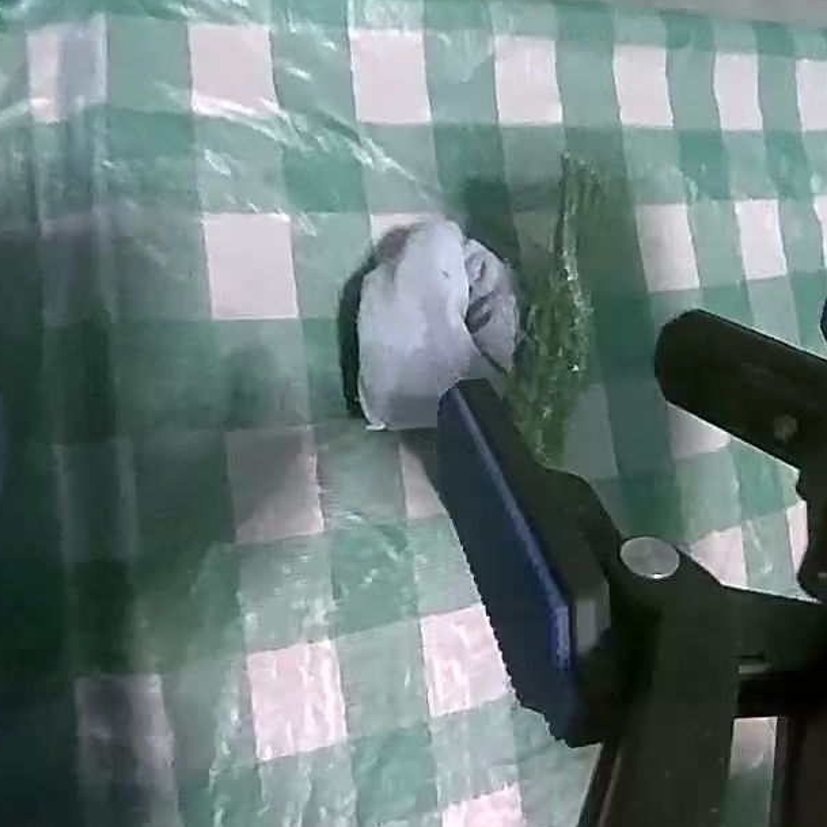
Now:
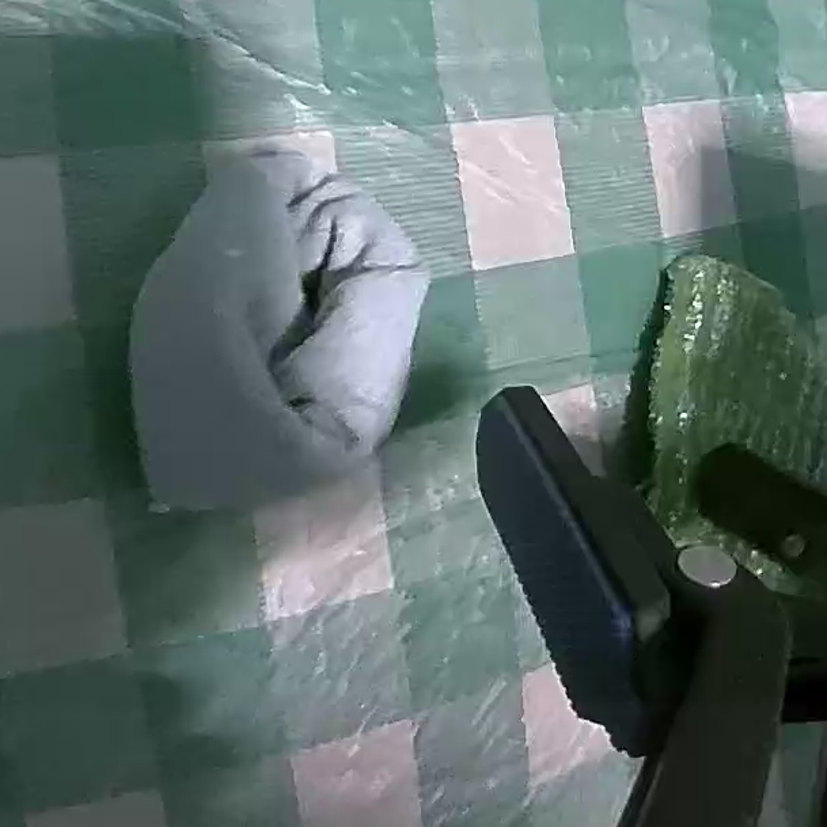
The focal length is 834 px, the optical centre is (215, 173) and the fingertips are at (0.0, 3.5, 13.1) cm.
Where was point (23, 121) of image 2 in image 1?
[266, 192]
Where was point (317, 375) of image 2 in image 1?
[493, 352]
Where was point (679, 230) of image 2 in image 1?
[658, 288]
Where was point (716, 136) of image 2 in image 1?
[683, 228]
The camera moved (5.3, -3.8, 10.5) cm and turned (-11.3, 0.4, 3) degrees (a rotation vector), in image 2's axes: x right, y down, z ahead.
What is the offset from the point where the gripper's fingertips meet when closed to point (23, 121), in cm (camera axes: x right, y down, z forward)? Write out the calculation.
Match in image 1: (266, 192)
Lens distortion: small
With the camera's turn undone = (266, 192) rotated by (11.3, -0.4, -3) degrees = (257, 24)
Shift in x = 257 - 23 = 234 px
Pixels from centre = 257 - 215 = 42 px
Depth = (focal length * move right - pixels from centre * move ahead) / shift = (834 * 5.3 - 42 * 10.5) / 234 = (4420.2 - 441) / 234 = 3979.2 / 234 = 17.0 cm
Right of the camera = (x - centre x) * depth / focal length = (23 - 215) * 17.0 / 834 = -3.9 cm
Down from the camera = (y - centre y) * depth / focal length = (121 - 173) * 17.0 / 834 = -1.1 cm
From the fingertips = (right, down, depth) - fingertips = (-3.9, -1.1, 17.0) - (0.0, 3.5, 13.1) = (-3.9, -4.6, 3.9) cm
Between the fingers? no
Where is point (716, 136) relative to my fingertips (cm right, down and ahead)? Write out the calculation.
Match in image 1: (683, 228)
Lens distortion: too large to triangulate
Depth by eye ≈ 20.2 cm
Right of the camera ≈ 14.0 cm
Down from the camera ≈ -1.0 cm
From the fingertips = (right, down, depth) - fingertips = (14.0, -1.0, 20.2) - (0.0, 3.5, 13.1) = (14.0, -4.5, 7.1) cm
Between the fingers? no
